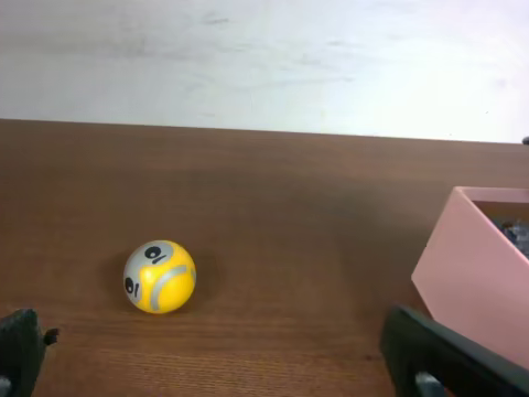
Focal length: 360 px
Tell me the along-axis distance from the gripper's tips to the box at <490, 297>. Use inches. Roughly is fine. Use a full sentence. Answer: Only counting the approach direction, the box at <490, 297> is forward of the fingertip plane by 4 inches.
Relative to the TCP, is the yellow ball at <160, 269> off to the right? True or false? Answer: False.
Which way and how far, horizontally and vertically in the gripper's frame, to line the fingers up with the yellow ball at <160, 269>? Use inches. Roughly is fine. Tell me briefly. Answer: It's 2 inches left and 4 inches down.
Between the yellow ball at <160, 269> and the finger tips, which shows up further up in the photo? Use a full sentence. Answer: The yellow ball at <160, 269> is further up in the photo.
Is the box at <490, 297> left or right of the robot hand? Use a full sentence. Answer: To grasp the box at <490, 297>, the jaws have to slide right.
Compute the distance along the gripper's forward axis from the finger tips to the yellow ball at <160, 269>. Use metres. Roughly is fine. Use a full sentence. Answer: The along-axis distance from the fingertips to the yellow ball at <160, 269> works out to 0.15 metres.
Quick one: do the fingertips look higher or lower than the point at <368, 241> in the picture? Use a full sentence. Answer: In the picture, the fingertips appear lower than the point at <368, 241>.
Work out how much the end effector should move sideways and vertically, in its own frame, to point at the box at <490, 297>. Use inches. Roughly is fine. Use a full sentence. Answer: It's 7 inches right and 3 inches down in the gripper's frame.
